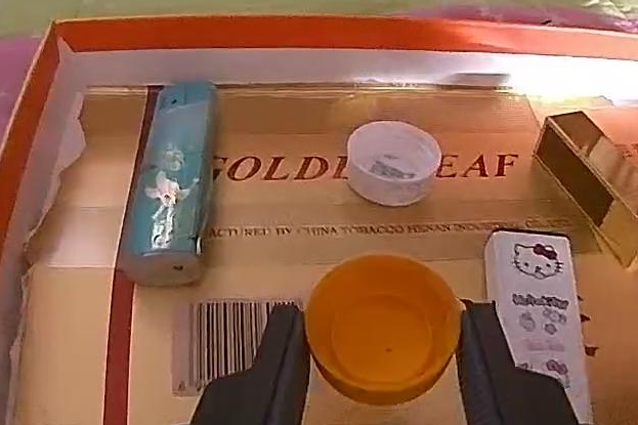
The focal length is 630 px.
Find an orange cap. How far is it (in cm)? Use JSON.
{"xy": [383, 325], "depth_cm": 12.1}
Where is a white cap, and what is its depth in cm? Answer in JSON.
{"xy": [389, 162], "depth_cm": 20.2}
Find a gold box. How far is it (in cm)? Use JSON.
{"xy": [608, 198], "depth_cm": 19.8}
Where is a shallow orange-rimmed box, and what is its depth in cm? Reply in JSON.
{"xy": [392, 34], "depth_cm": 23.0}
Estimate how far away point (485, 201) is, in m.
0.210
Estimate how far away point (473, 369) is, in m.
0.102
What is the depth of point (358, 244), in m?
0.189
